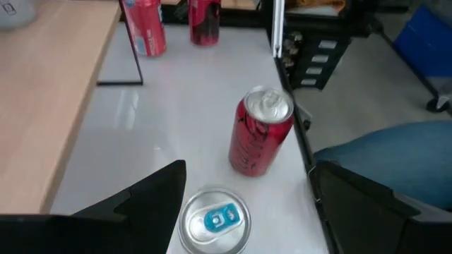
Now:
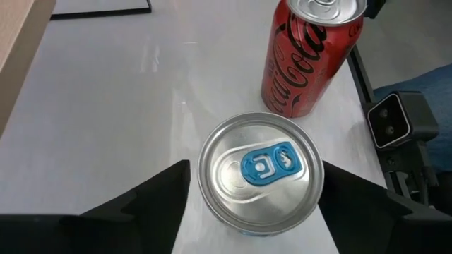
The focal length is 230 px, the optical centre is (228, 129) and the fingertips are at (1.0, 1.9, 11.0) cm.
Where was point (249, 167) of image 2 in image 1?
[209, 221]
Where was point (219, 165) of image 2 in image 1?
[191, 220]
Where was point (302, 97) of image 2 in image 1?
[257, 164]
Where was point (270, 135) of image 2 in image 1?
[223, 200]
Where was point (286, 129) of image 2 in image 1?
[232, 196]
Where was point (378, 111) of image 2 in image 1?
[314, 173]
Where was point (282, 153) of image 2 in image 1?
[228, 211]
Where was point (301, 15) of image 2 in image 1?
[253, 115]
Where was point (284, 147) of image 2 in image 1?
[230, 207]
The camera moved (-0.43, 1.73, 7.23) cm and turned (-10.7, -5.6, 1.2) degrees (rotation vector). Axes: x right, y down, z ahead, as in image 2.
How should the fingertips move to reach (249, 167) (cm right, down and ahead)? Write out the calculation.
In image 1: (209, 221)
Lens distortion: small
With the camera's turn undone = (209, 221) rotated by (10.7, 5.6, -1.2) degrees = (233, 174)
Disparity in x = 233 - 249 = -16 px
Pixels from centre = 233 - 228 = 5 px
Depth = (focal length * move right - pixels from centre * move ahead) / disparity = (230 * (-0.43) - 5 * 7.23) / (-16) = (-98.9 - 36.15) / (-16) = -135.05 / (-16) = 8.4 cm
Right of the camera = (x - centre x) * depth / focal length = (249 - 228) * 8.4 / 230 = 0.8 cm
Down from the camera = (y - centre y) * depth / focal length = (167 - 129) * 8.4 / 230 = 1.4 cm
Offset = (right, down, depth) - fingertips = (0.8, 1.4, 8.4) - (1.0, 1.9, 11.0) = (-0.2, -0.5, -2.6) cm
If I closed now, would that point be between the fingertips? maybe
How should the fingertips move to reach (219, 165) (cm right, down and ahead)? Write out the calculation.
In image 1: (191, 220)
Lens distortion: small
With the camera's turn undone = (191, 220) rotated by (10.7, 5.6, -1.2) degrees = (217, 173)
Disparity in y = 173 - 165 = 8 px, too small to triangulate
Depth by eye: about 9.2 cm
Right of the camera = (x - centre x) * depth / focal length = (219 - 228) * 9.2 / 230 = -0.4 cm
Down from the camera = (y - centre y) * depth / focal length = (165 - 129) * 9.2 / 230 = 1.4 cm
Offset = (right, down, depth) - fingertips = (-0.4, 1.4, 9.2) - (1.0, 1.9, 11.0) = (-1.4, -0.5, -1.8) cm
If I closed now, would that point be between the fingertips? maybe
